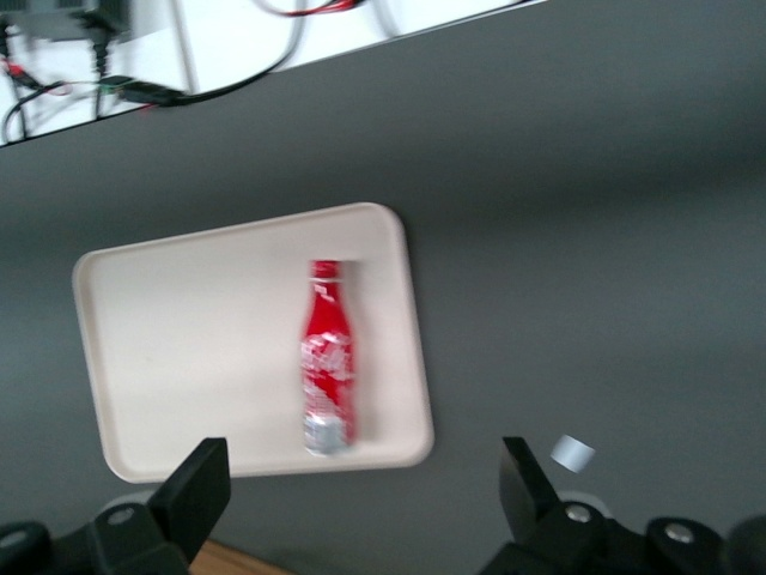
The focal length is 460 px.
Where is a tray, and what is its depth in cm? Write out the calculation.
Location: (193, 318)
Edge pixels: (233, 226), (270, 473)
Span in pixels = sqrt((270 - 233)**2 + (473 - 226)**2) = 250 px
Physical span ~ 27.2 cm
Distance from the camera = focal length * physical span / span in pixels = 460 * 27.2 / 250 = 50.0 cm
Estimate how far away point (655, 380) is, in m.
0.433
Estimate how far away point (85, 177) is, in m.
0.530
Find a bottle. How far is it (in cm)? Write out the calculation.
Location: (326, 344)
Edge pixels: (322, 260), (331, 454)
Span in pixels = sqrt((331 - 322)**2 + (454 - 260)**2) = 194 px
Physical span ~ 20.1 cm
Distance from the camera = focal length * physical span / span in pixels = 460 * 20.1 / 194 = 47.7 cm
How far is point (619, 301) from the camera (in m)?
0.437
